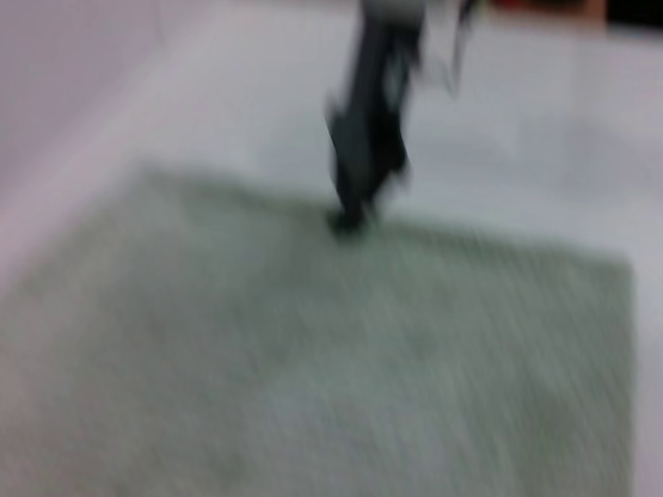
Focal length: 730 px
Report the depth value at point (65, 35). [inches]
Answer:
21.7
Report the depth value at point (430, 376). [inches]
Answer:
14.4
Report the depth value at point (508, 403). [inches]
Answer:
13.9
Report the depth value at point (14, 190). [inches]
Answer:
20.2
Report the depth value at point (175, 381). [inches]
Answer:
14.5
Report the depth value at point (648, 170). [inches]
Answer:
19.9
